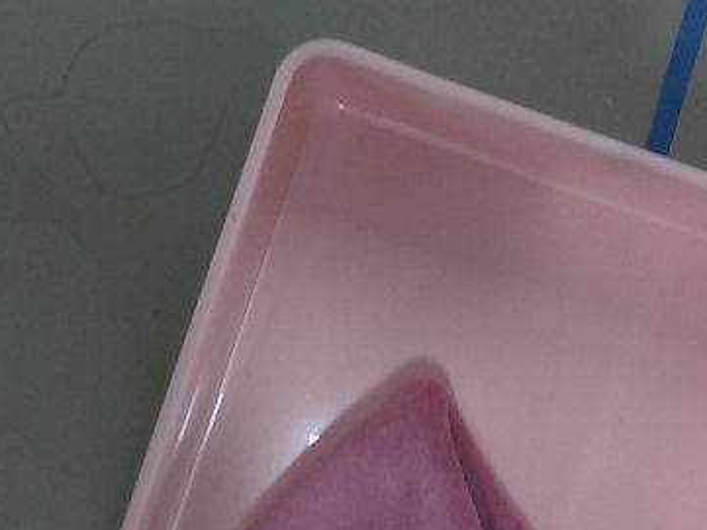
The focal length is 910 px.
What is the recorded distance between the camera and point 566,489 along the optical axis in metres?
0.37

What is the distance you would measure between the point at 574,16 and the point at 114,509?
10.56 inches

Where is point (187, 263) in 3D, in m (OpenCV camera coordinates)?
(-0.066, -0.001, 0.359)

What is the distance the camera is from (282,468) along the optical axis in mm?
367

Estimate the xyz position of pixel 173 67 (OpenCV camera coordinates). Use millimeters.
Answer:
(-70, -77, 349)

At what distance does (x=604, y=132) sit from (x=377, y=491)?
0.543 ft

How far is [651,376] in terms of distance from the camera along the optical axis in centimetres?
36.8

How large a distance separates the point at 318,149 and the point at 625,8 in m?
0.13

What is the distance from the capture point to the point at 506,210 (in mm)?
358

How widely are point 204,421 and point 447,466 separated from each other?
3.80 inches

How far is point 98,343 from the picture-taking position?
14.26 inches

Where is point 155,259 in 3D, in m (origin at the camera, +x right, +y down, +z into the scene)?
(-0.078, -0.003, 0.358)

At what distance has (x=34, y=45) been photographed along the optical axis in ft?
1.14

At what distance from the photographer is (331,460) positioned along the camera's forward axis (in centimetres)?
35.0

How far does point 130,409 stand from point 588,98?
0.22m

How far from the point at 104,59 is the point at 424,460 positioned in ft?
0.64

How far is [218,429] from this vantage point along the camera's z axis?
0.36 metres

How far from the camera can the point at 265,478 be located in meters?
0.37
